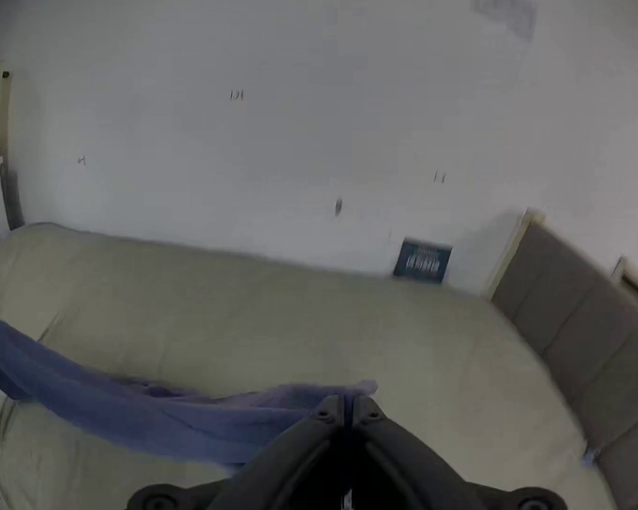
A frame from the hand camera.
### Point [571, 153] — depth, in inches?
The depth is 24.1 inches.

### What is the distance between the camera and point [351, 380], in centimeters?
The depth is 40.4 centimeters.

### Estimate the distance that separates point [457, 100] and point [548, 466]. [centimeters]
I'd say 87.1 centimeters.

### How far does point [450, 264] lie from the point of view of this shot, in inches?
The camera is 33.8 inches from point [450, 264].

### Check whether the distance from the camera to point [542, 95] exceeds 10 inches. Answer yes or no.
yes

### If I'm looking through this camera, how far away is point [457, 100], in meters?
0.607 meters from the camera.

